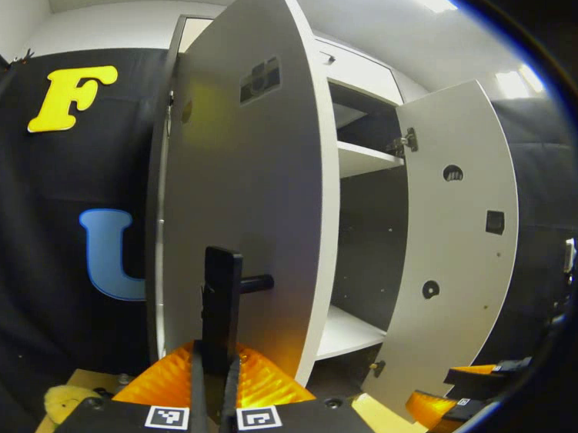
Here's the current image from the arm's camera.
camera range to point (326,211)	0.143 m
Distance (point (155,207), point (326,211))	0.257 m
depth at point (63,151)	0.485 m
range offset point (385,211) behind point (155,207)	0.241 m
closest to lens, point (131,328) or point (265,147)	point (265,147)
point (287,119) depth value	0.162 m
